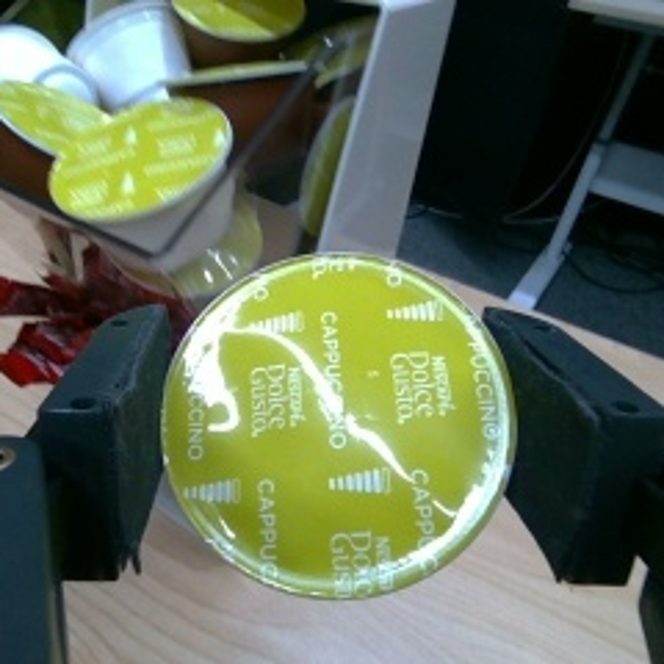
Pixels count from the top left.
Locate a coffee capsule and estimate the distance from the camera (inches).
(338, 421), 3.0 inches
